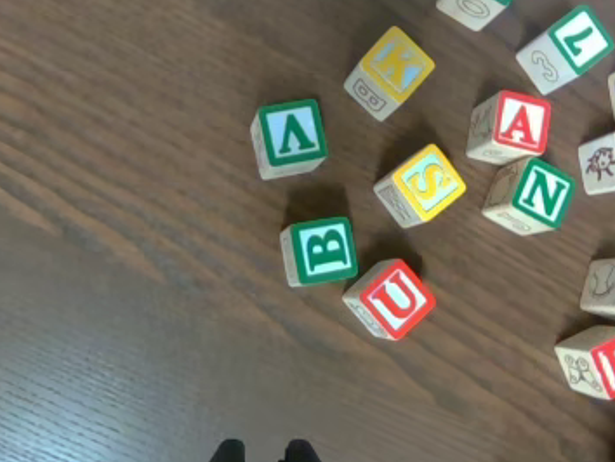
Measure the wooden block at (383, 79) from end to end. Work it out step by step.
Actual span ~ 3.9 cm
Opposite edges: (362, 103), (415, 44)
Span in pixels = sqrt((415 - 362)**2 + (103 - 44)**2) = 79 px
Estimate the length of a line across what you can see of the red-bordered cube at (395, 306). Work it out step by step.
Actual span ~ 3.3 cm
Opposite edges: (367, 274), (412, 325)
Span in pixels = sqrt((412 - 367)**2 + (325 - 274)**2) = 68 px
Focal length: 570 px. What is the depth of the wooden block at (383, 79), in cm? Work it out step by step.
Distance = focal length * actual span / span in pixels = 570 * 3.9 / 79 = 28.1 cm
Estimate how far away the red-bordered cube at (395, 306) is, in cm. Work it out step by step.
Distance = focal length * actual span / span in pixels = 570 * 3.3 / 68 = 27.7 cm
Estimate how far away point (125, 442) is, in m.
0.29
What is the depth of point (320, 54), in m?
0.31
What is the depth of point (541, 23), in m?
0.33
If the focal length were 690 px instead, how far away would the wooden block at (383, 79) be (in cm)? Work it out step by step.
Distance = focal length * actual span / span in pixels = 690 * 3.9 / 79 = 34.1 cm
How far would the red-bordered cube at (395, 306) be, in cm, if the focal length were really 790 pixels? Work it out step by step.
Distance = focal length * actual span / span in pixels = 790 * 3.3 / 68 = 38.3 cm
